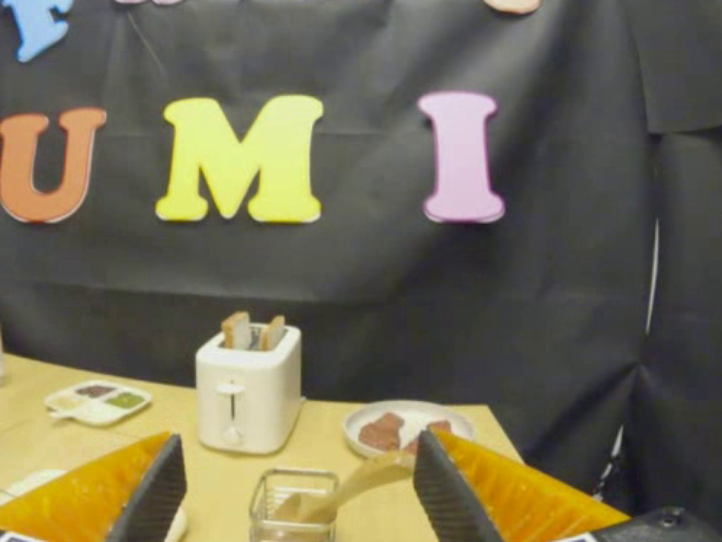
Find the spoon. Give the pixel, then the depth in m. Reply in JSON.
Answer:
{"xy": [347, 487], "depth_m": 0.345}

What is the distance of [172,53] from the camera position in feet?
2.984

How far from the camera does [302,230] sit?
0.919m

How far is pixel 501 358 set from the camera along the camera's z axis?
36.69 inches

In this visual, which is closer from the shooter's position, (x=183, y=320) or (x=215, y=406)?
(x=215, y=406)

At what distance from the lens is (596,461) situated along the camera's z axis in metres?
0.967

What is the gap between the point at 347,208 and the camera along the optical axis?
916 millimetres

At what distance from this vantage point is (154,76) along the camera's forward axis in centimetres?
91.0

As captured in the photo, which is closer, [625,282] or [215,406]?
[215,406]

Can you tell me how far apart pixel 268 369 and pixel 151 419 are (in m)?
0.261

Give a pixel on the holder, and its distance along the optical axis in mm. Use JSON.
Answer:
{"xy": [291, 536], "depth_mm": 345}

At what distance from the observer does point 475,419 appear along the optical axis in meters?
0.773

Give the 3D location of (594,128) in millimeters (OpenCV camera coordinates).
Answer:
(530, -347, 900)

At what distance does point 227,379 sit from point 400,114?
68.3 centimetres

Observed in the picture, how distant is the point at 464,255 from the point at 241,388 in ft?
1.763

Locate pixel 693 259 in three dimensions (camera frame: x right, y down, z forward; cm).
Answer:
(69.0, -2.0, 77.9)

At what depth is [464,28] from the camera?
2.991 ft

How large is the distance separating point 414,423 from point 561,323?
16.45 inches

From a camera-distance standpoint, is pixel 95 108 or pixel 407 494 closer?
pixel 407 494
